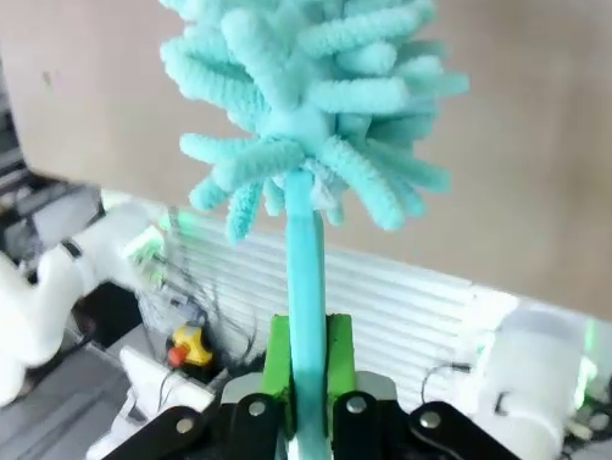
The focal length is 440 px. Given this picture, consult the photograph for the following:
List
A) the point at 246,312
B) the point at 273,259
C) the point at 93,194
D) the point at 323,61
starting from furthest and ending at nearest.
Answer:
the point at 93,194 > the point at 246,312 > the point at 273,259 > the point at 323,61

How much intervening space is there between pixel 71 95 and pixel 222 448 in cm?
70.2

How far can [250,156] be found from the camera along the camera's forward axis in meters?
0.10

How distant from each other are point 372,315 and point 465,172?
14.89 inches

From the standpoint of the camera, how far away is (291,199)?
0.11 metres

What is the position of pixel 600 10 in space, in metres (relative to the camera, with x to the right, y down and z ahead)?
(0.215, -0.161, 0.241)

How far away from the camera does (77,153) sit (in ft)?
2.26

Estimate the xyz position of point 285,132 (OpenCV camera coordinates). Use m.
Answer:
(-0.005, -0.024, 0.104)

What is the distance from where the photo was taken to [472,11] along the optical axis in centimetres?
29.7

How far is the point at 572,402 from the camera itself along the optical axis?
0.44 meters

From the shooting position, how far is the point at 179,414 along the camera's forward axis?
3.93 inches

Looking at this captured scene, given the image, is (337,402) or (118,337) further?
(118,337)

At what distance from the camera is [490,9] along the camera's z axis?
28.7 cm

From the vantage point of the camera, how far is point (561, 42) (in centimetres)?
27.0

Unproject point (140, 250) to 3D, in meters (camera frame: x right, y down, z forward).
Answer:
(-0.339, 0.042, 0.859)

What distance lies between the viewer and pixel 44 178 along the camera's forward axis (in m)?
2.17

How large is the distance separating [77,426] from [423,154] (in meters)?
4.21

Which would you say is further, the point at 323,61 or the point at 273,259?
the point at 273,259

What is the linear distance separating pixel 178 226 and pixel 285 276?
0.26 metres

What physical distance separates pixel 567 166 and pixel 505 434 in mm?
267

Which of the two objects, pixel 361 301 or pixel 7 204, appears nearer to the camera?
pixel 361 301

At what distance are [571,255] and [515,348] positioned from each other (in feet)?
0.63

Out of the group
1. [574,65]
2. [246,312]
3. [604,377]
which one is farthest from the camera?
[246,312]
